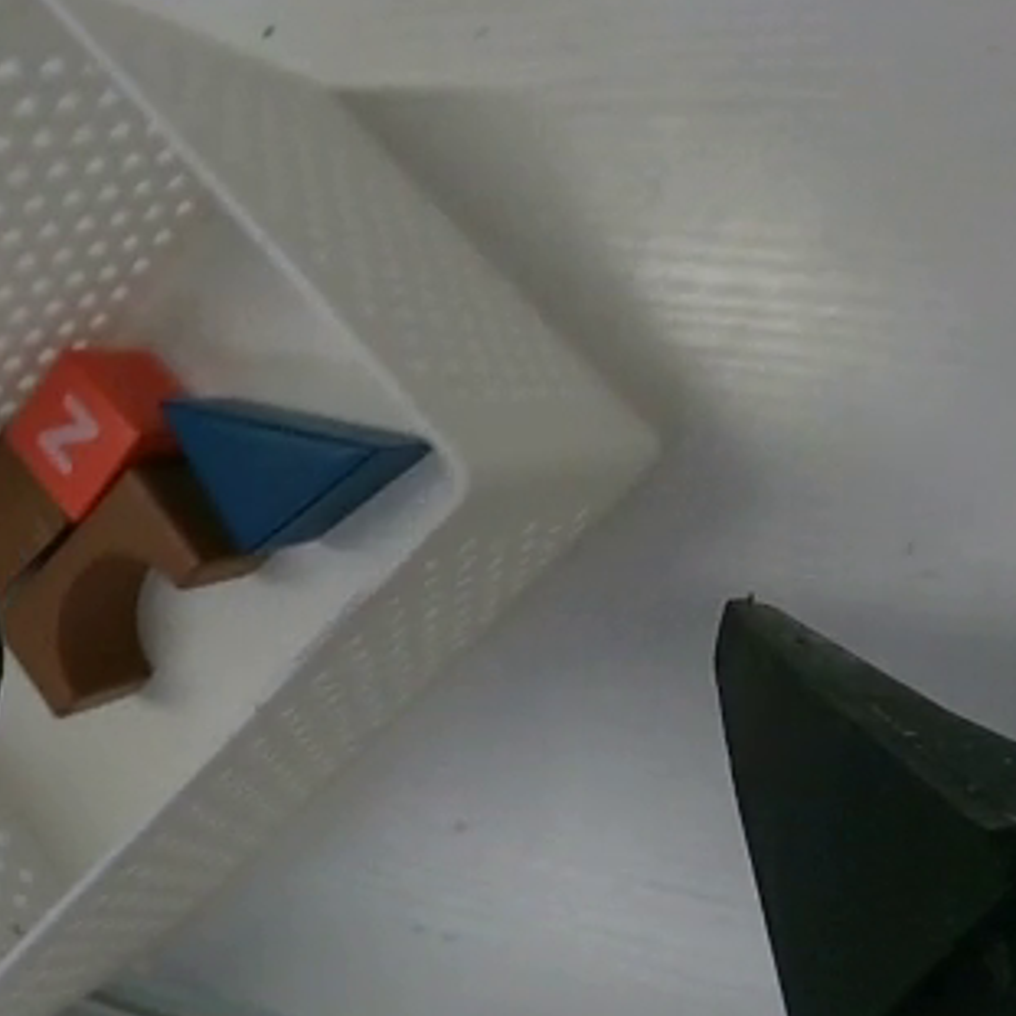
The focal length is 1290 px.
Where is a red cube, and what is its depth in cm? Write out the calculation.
Location: (93, 419)
Opposite edges: (33, 472), (161, 366)
Span in pixels = √((161 - 33)² + (472 - 366)²) = 166 px
True span ≈ 3.9 cm
Depth = focal length × true span / span in pixels = 1290 × 3.9 / 166 = 30.3 cm
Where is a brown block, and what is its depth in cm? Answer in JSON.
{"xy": [70, 615], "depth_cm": 30.3}
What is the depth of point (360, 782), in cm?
30.2
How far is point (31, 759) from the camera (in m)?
0.348
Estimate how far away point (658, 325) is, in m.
0.264
